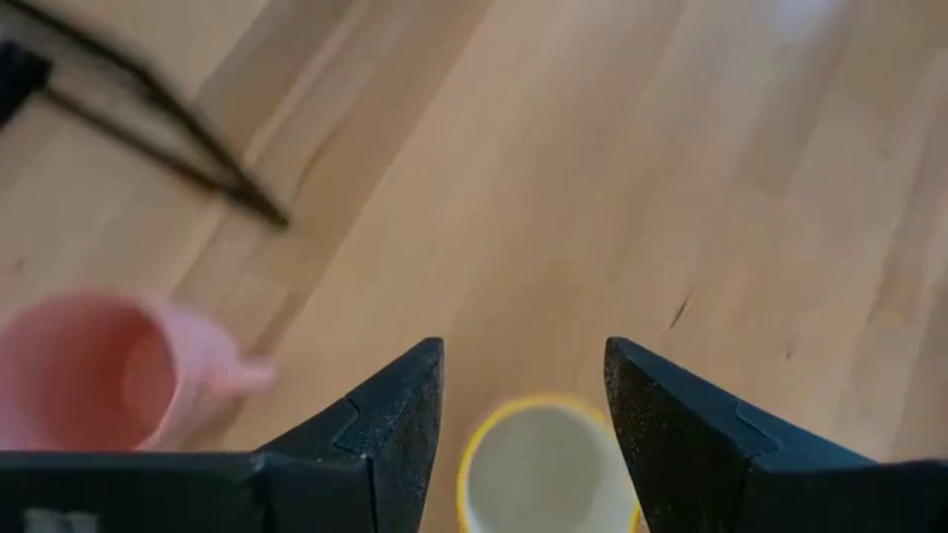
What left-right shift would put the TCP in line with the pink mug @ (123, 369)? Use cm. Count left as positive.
23.3

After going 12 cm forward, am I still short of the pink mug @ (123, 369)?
Yep.

